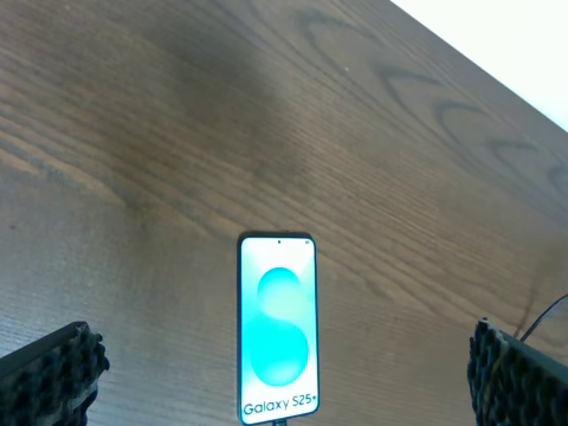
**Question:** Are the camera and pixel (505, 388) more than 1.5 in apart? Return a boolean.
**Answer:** True

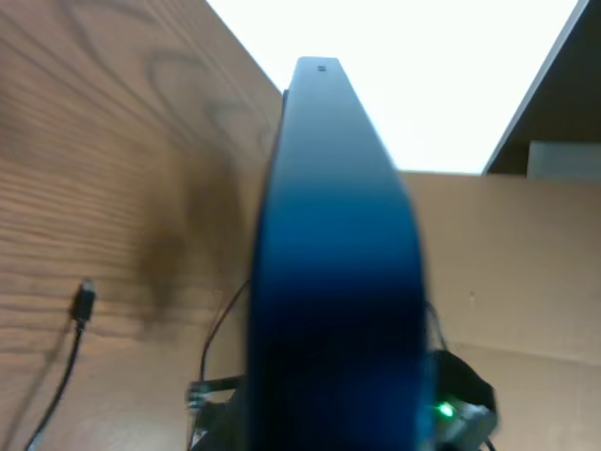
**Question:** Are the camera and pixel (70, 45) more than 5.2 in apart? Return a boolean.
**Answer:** True

